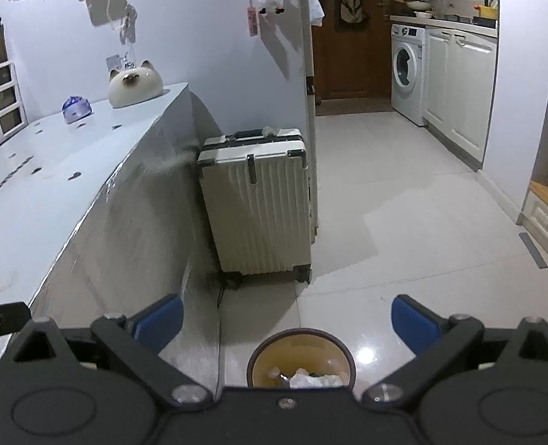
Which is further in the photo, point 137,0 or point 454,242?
point 454,242

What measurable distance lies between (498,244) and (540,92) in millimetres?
745

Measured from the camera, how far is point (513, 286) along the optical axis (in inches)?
42.77

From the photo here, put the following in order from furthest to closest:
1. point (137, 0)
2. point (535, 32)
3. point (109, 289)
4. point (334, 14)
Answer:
point (334, 14) > point (535, 32) > point (137, 0) > point (109, 289)

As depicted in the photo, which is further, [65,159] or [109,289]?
[65,159]

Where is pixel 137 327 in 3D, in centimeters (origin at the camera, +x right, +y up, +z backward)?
(-4.3, -3.3, -9.6)

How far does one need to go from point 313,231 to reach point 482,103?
1.26 metres

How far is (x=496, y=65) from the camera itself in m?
1.34

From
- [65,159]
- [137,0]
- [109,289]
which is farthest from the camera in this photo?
[137,0]

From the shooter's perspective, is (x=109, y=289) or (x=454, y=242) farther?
(x=454, y=242)

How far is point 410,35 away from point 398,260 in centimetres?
198.9

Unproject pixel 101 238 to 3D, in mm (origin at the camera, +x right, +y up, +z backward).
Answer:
(-245, -24, -427)

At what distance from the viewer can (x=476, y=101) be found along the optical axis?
1626 mm

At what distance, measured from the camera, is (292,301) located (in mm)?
1214

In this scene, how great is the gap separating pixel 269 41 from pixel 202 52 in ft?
0.75

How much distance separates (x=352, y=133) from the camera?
98.28 inches

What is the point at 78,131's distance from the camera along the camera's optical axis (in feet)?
2.50

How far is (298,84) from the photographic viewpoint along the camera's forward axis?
1.08 m

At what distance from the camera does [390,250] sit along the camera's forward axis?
1.38m

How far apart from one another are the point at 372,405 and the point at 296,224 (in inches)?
42.89

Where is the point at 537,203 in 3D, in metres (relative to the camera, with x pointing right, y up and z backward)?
(1.233, 0.083, -1.204)

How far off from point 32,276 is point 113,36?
1.00 meters

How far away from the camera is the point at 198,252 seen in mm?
988
